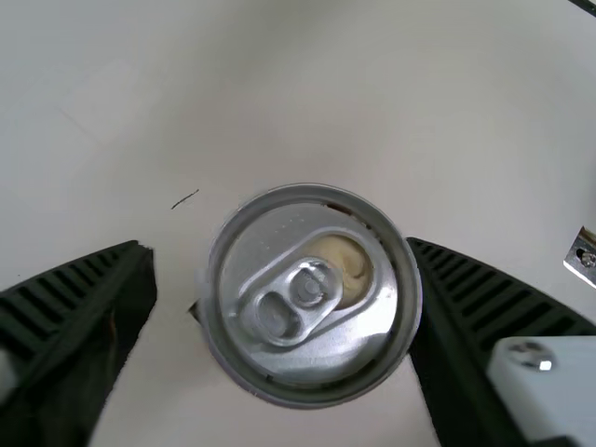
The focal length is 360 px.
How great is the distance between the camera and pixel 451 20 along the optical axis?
330mm

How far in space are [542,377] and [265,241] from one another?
66mm

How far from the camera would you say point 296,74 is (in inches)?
11.52

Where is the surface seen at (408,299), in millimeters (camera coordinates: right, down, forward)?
(28, 21, 93)

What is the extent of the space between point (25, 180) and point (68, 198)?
0.105 feet

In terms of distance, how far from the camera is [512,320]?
0.258 ft

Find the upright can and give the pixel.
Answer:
[312,296]

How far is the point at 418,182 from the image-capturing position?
0.893 ft

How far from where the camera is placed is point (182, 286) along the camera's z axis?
9.06 inches

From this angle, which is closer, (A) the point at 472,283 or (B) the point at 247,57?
(A) the point at 472,283

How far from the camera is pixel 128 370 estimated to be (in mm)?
211

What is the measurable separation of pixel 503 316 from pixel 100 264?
105 mm

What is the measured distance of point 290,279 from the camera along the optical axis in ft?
0.305

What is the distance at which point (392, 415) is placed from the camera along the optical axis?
8.63 inches

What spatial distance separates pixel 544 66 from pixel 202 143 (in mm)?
308

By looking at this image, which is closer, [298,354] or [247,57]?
[298,354]

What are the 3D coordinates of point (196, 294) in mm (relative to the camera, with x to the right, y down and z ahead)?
(-65, 49, 229)

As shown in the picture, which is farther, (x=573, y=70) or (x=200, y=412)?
(x=573, y=70)
